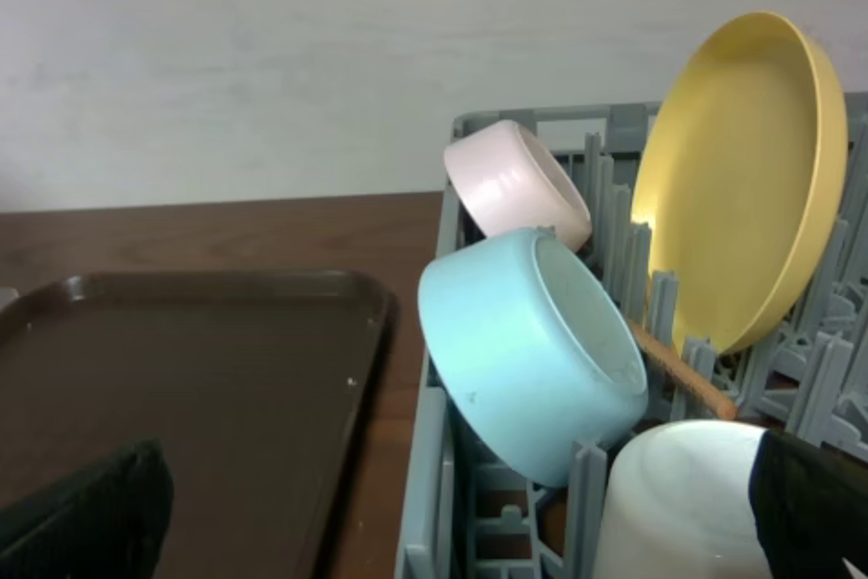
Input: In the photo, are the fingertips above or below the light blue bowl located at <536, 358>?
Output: below
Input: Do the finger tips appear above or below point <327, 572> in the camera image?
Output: above
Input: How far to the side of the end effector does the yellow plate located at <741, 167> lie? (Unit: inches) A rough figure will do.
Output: 6 right
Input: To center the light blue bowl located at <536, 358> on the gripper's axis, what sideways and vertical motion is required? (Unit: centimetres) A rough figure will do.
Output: 3 right, 5 down
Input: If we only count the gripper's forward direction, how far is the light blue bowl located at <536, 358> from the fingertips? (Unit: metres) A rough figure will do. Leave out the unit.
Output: 0.11
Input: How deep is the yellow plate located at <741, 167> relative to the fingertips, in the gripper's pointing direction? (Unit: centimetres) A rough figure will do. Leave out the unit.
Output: 25
